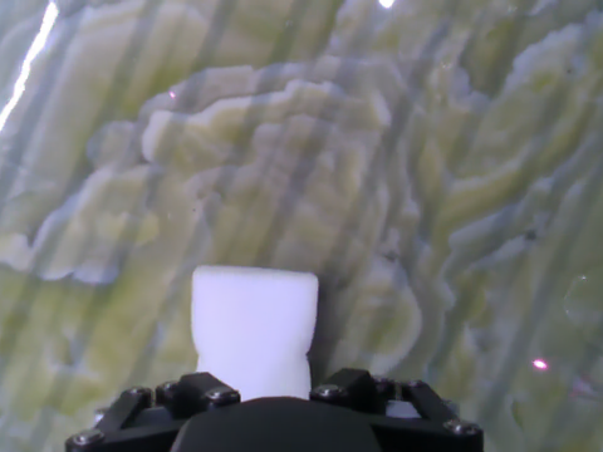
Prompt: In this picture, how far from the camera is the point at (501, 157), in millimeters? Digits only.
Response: 336

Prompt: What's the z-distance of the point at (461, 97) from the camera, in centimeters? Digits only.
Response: 33

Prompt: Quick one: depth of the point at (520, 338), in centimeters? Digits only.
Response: 34

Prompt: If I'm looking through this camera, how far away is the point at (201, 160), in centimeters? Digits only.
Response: 33

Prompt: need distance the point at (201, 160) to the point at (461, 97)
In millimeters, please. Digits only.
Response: 157

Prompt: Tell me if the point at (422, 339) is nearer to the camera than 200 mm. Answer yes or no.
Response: No.

